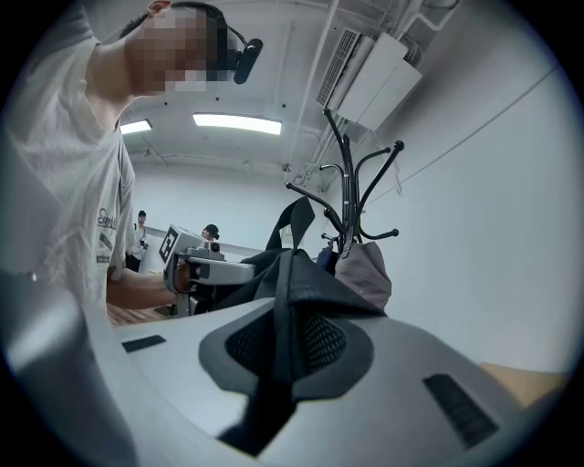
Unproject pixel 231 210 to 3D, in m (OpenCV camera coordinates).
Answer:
(-1.189, -0.386, 2.537)

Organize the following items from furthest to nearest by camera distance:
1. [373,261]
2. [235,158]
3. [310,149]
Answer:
[235,158] → [310,149] → [373,261]

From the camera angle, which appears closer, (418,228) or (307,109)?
(418,228)

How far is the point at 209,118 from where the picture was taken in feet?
4.253

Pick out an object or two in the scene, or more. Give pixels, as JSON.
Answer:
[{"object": "backpack", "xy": [294, 274]}]

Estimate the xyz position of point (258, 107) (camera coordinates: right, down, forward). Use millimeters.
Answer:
(-493, -1794, 1586)

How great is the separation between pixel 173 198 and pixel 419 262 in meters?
3.937

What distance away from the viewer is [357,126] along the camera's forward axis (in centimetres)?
163.2

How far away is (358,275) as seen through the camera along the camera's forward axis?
0.864 ft

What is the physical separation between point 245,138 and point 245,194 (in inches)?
42.00

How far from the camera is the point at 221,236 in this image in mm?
2409

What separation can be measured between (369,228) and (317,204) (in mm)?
1488

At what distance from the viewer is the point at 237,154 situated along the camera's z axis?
7.887 ft

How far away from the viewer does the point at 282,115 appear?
1.698 metres

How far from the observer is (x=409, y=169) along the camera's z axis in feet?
3.352

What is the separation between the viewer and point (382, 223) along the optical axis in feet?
4.401

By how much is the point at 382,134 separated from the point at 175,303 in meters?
2.226

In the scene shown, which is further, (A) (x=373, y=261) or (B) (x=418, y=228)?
(B) (x=418, y=228)
